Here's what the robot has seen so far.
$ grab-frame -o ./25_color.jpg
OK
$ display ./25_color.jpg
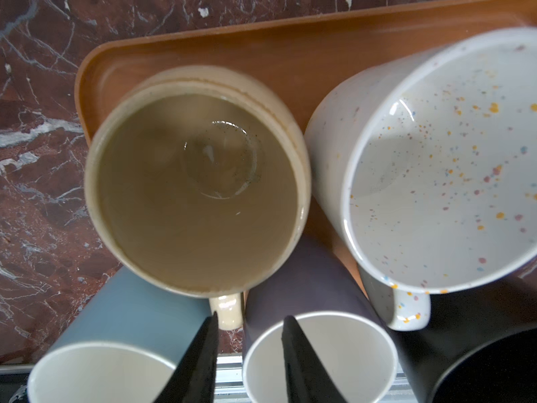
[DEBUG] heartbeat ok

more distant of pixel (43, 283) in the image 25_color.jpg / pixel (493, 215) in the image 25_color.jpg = pixel (43, 283) in the image 25_color.jpg
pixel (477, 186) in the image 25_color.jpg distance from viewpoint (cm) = 12.1
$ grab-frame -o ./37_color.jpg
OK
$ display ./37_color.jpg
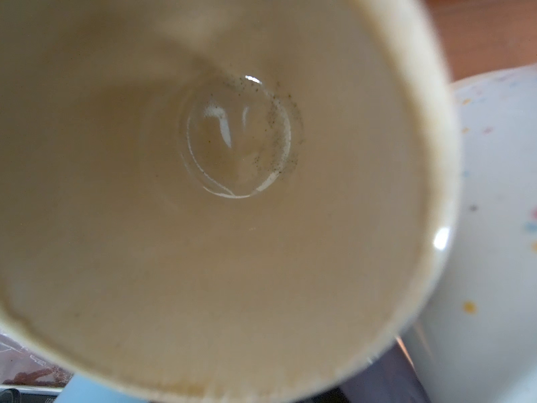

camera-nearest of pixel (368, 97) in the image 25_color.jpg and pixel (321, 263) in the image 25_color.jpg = pixel (368, 97) in the image 25_color.jpg
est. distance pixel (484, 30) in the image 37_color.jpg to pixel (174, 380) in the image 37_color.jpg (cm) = 15.1
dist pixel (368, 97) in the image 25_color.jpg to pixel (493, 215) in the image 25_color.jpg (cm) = 8.4
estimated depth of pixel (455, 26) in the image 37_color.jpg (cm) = 9.4
